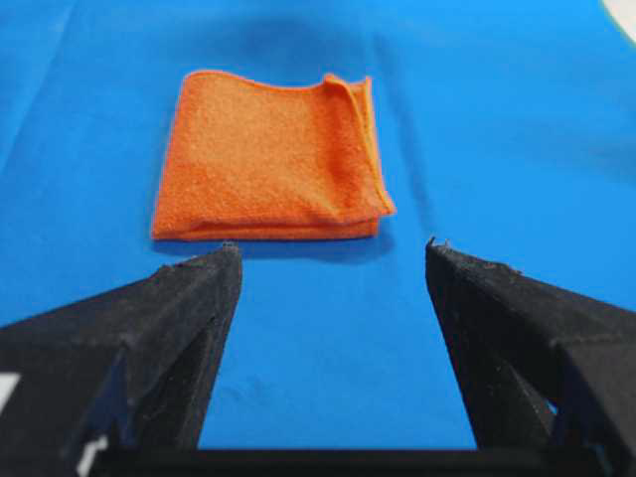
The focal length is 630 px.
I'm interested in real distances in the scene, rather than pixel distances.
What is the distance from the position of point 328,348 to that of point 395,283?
0.204 feet

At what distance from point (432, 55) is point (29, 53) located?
34.7cm

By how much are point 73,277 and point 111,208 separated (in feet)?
0.196

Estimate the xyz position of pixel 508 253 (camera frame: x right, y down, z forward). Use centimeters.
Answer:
(12.8, 1.2, 40.2)

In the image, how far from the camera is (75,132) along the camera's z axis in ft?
1.514

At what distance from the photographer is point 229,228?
39.1 centimetres

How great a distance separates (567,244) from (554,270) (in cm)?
2.7

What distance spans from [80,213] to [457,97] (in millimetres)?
307

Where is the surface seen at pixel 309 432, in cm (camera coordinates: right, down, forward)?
(0.1, 9.9, 31.4)

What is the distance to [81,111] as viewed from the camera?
47.9 centimetres

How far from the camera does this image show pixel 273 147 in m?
0.441

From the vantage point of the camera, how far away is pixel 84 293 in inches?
14.31

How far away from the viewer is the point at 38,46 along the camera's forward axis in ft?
1.762

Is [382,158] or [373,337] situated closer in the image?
[373,337]

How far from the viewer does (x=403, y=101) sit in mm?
510

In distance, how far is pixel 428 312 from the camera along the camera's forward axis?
36.7 centimetres

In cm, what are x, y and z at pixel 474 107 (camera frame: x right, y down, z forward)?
(13.5, -10.2, 51.0)

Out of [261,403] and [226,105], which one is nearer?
[261,403]

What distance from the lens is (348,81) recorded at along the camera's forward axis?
52.6cm

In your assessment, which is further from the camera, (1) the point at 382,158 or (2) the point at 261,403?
(1) the point at 382,158

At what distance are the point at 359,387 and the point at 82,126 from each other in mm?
284
